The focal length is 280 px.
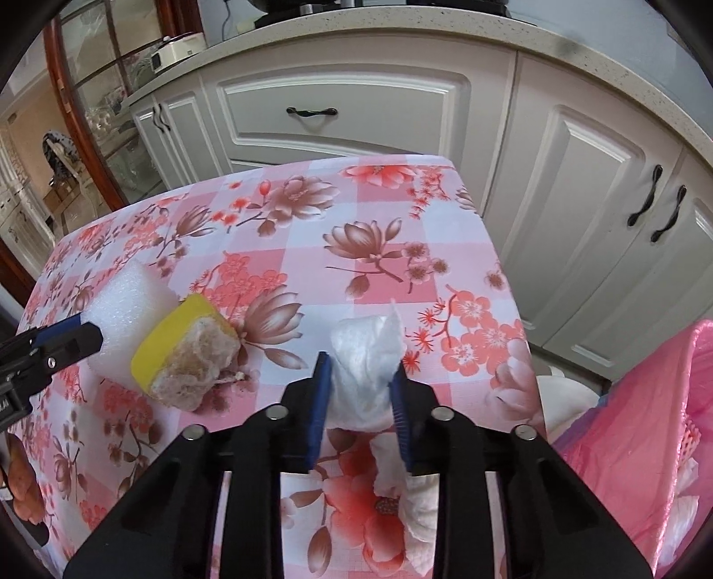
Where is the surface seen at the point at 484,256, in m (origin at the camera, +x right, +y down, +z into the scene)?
(0.100, -0.030, 0.200)

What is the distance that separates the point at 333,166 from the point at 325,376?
25.9cm

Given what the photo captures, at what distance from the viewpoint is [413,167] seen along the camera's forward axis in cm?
28.1

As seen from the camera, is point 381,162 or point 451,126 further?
point 451,126

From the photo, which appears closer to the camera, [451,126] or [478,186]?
[451,126]

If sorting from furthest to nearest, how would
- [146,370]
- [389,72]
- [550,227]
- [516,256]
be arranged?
[516,256], [550,227], [389,72], [146,370]

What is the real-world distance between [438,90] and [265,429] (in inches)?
18.17

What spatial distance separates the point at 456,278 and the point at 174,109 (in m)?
1.04

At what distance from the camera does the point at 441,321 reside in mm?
172

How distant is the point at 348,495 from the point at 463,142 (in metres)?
0.47

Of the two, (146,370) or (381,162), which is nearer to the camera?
(146,370)

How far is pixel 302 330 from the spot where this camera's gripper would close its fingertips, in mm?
61

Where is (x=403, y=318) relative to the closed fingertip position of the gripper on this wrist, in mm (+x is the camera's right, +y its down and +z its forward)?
(28, -21, 46)

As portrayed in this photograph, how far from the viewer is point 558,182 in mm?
329

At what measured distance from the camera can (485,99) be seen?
0.30m

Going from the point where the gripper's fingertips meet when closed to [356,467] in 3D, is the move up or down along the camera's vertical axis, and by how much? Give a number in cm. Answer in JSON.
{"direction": "down", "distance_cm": 5.5}

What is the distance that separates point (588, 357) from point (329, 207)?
2.552ft

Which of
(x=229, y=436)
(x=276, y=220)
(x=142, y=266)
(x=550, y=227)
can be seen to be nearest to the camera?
(x=229, y=436)

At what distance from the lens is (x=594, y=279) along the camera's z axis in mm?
404

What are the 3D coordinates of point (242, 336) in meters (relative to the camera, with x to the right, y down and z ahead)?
(-0.079, 0.029, 0.175)

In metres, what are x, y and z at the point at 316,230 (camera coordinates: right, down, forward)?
(-0.036, -0.055, 0.229)

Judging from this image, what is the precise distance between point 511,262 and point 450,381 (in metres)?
0.47

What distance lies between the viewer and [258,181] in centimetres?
29.0

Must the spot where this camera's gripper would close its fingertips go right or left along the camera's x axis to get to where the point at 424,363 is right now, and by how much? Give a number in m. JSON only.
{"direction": "right", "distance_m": 0.038}

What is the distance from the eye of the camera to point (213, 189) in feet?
0.97

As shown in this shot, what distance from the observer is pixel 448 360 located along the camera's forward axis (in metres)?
0.16

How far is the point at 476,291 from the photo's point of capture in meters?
0.18
